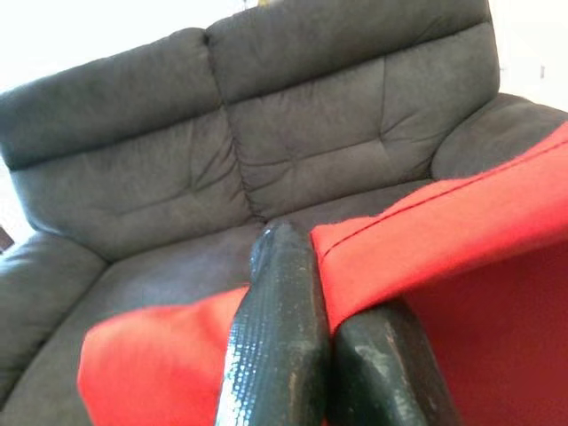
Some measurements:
How much distance separates the camera from pixel (x=358, y=91)? Round it. Don't use digits.

Ninety centimetres

Can you tell how far the sofa at pixel (x=266, y=150) is from the camera? Round it. Don't use digits.

Ninety-five centimetres

Along the viewing direction, how far away is the red cloth at pixel (x=427, y=230)? Round it. Don't use digits.

Six centimetres

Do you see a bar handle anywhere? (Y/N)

N

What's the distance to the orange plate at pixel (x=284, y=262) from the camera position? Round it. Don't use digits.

Orange plate not visible

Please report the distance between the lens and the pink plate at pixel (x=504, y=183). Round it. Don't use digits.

No pink plate visible

